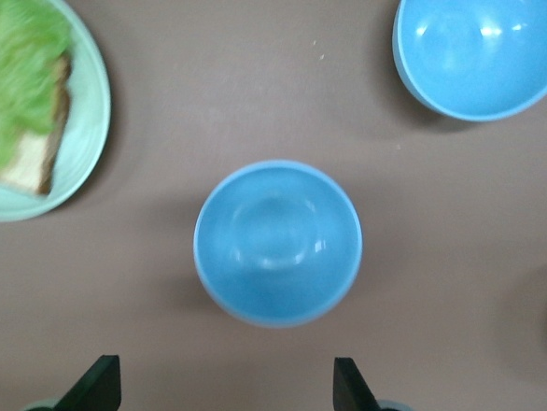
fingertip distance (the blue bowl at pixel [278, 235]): 6.8in
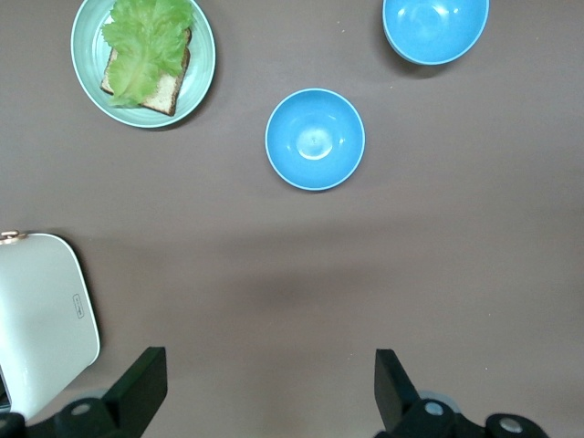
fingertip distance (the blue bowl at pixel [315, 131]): 15.5in
